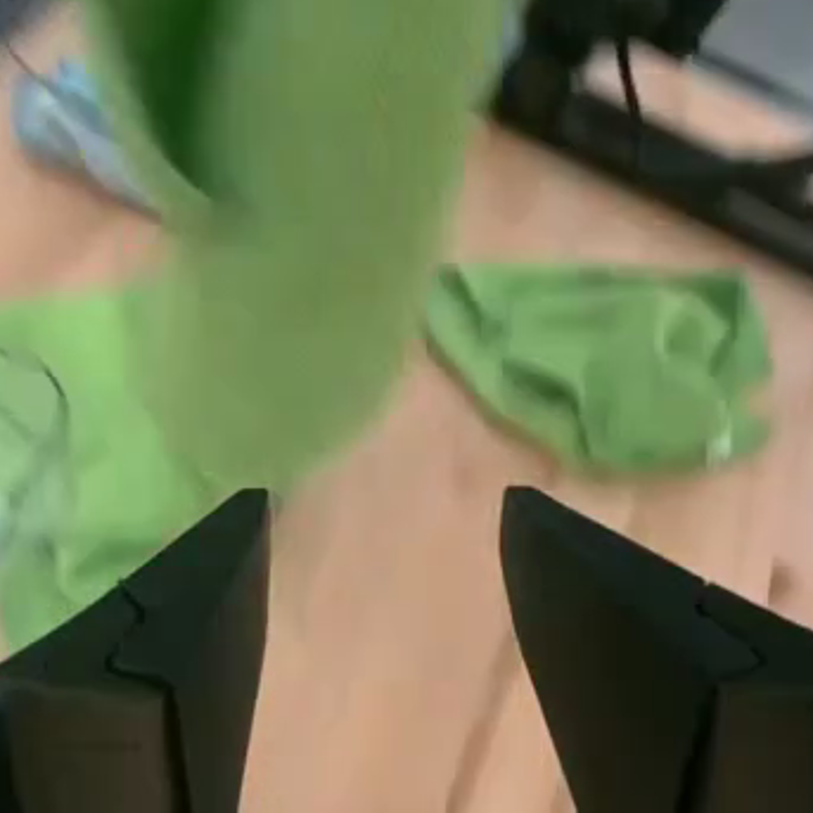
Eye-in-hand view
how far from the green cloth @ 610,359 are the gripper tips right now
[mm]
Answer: 397
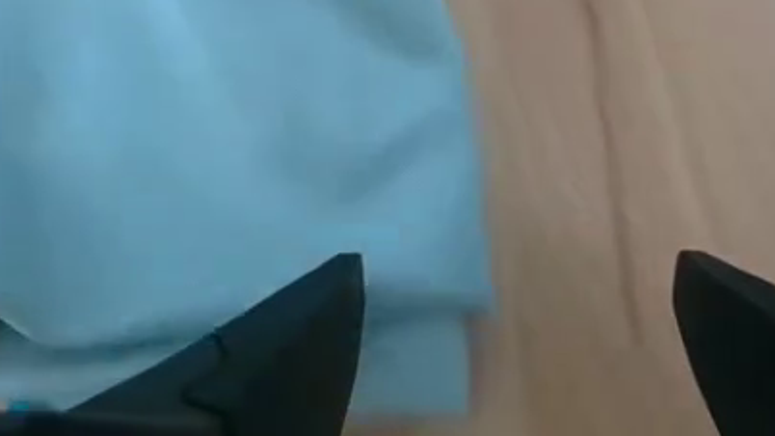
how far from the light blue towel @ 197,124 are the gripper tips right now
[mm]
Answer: 79
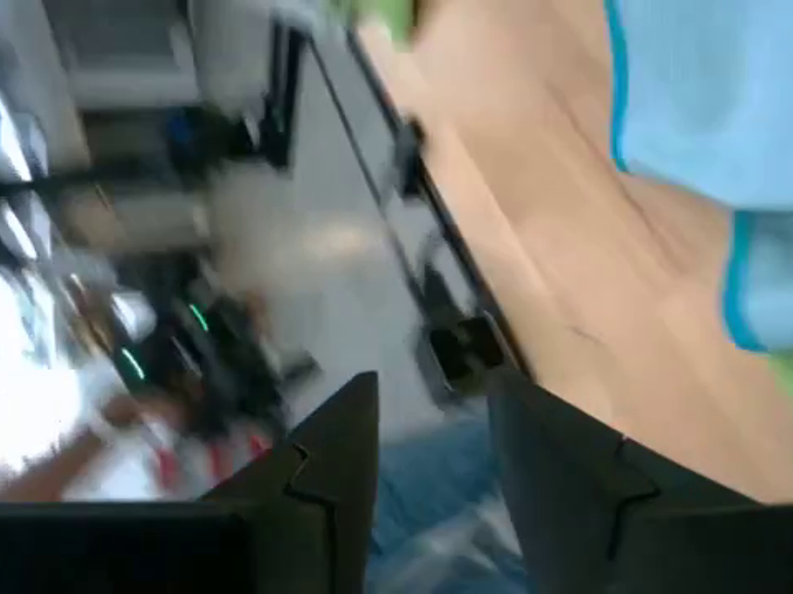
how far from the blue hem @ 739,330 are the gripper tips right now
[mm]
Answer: 95
